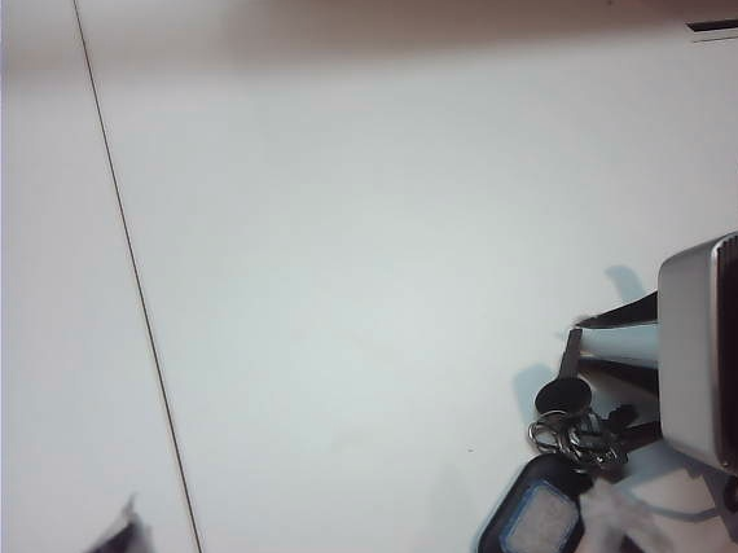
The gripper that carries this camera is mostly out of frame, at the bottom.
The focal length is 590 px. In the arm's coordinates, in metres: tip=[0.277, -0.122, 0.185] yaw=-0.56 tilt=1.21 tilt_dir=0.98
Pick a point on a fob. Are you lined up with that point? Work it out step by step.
Fob: pixel (536, 534)
Where the gripper would land if lowered vertically: below the picture
Offset right in the picture ≈ 0.069 m
Offset up in the picture ≈ 0.055 m
Picture right, in the arm's axes = (cos(yaw), sin(yaw)) = (cos(-0.56), sin(-0.56)) = (0.847, -0.531)
Picture up, in the arm's axes = (-sin(yaw), cos(yaw)) = (0.531, 0.847)
Move = offset right * picture right + offset up * picture up = 0.069 * (0.847, -0.531) + 0.055 * (0.531, 0.847) = (0.088, 0.010) m
Goal = tip + move = (0.277, -0.122) + (0.088, 0.010) = (0.365, -0.112) m
Distance to move = sqrt(0.088^2 + 0.010^2) = 0.089 m
Lined up (within 0.02 m)? 0.089 >= 0.02, so no
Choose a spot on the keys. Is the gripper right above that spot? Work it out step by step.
Keys: pixel (572, 430)
Where the gripper would land if lowered vertically: below the picture
Offset right in the picture ≈ 0.095 m
Offset up in the picture ≈ 0.108 m
Picture right, in the arm's axes = (cos(yaw), sin(yaw)) = (cos(-0.56), sin(-0.56)) = (0.847, -0.531)
Picture up, in the arm's axes = (-sin(yaw), cos(yaw)) = (0.531, 0.847)
Move = offset right * picture right + offset up * picture up = 0.095 * (0.847, -0.531) + 0.108 * (0.531, 0.847) = (0.138, 0.041) m
Goal = tip + move = (0.277, -0.122) + (0.138, 0.041) = (0.415, -0.081) m
Distance to move = sqrt(0.138^2 + 0.041^2) = 0.144 m
Lined up (within 0.02 m)? 0.144 >= 0.02, so no
